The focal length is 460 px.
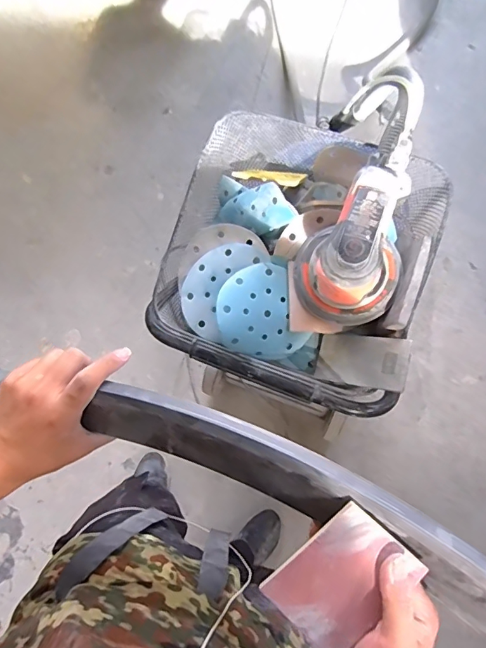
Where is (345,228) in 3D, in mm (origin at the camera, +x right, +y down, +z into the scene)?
(121, -112, 549)

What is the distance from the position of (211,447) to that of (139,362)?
1062 millimetres

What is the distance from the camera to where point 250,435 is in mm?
349

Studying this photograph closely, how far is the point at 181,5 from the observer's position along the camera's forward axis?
1821 mm

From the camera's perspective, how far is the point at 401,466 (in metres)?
1.359

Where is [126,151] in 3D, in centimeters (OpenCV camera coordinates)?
(-41.9, -62.0, 165.9)

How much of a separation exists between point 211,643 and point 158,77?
180.9 centimetres

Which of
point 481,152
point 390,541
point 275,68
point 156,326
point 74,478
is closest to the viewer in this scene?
point 390,541

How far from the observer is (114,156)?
165.1 centimetres

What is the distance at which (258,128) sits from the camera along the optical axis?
0.689 meters

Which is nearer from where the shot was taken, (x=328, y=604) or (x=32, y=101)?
(x=328, y=604)

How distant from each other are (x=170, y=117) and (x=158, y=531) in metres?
1.499

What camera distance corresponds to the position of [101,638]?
33.4cm

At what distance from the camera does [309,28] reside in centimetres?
175.1

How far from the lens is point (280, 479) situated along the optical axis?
358mm

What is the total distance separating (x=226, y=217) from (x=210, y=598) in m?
0.507

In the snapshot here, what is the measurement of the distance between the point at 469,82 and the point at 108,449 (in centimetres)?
170.6

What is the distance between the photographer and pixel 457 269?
4.761 feet

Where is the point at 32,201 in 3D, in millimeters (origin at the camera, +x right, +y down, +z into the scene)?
(-736, -427, 1602)

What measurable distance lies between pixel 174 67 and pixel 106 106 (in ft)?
0.963

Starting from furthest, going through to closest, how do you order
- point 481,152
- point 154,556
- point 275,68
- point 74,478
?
point 275,68 → point 481,152 → point 74,478 → point 154,556

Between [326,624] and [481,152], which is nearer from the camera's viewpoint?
[326,624]
